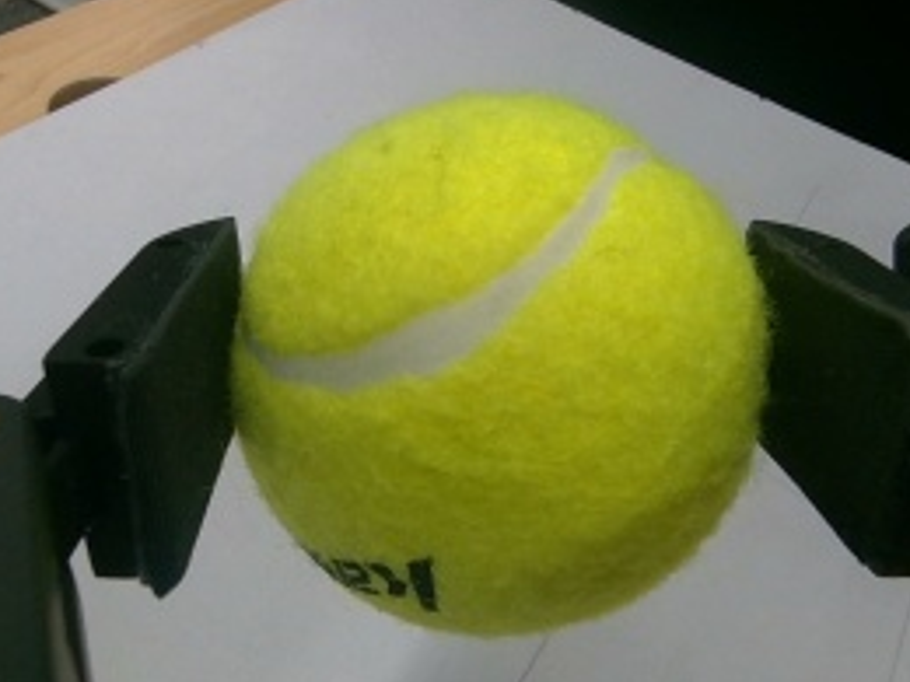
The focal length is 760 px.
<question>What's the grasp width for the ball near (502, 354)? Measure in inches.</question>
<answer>2.1</answer>
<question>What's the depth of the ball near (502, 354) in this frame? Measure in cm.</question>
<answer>6.4</answer>
